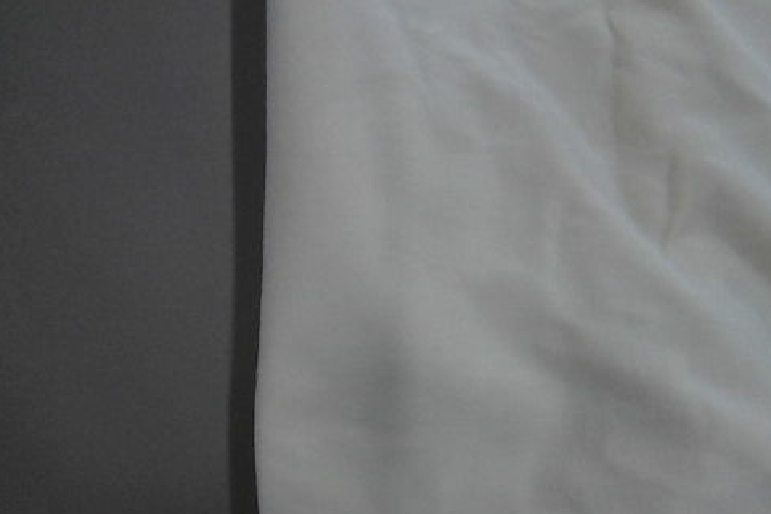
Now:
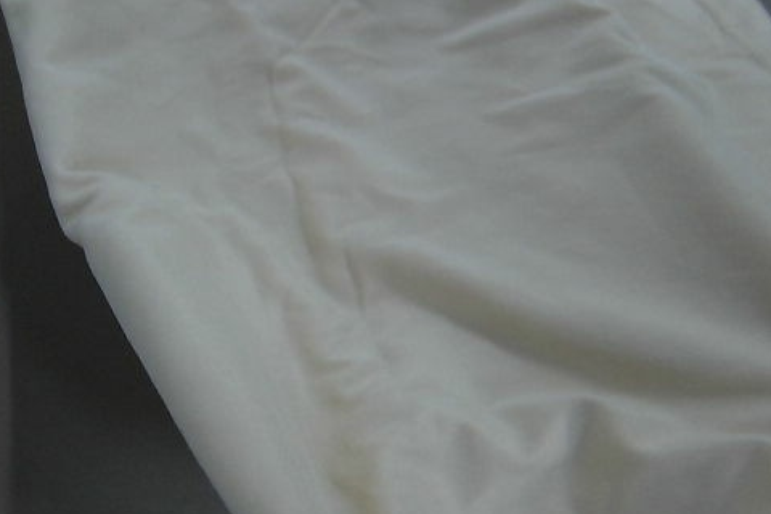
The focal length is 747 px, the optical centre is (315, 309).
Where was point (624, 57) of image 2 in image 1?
out of view
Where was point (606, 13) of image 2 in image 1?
out of view
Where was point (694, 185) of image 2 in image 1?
out of view
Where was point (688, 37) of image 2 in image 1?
out of view
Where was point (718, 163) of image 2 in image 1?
out of view
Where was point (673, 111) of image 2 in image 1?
out of view
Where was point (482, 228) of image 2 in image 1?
out of view
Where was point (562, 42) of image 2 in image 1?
out of view
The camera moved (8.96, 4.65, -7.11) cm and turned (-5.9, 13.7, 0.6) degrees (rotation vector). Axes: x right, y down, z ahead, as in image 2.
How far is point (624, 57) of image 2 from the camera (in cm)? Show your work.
Same point in image 1: out of view, so can't triangulate
Estimated depth ≈ 31.1 cm
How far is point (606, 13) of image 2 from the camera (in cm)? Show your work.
Same point in image 1: out of view, so can't triangulate
Estimated depth ≈ 31.8 cm
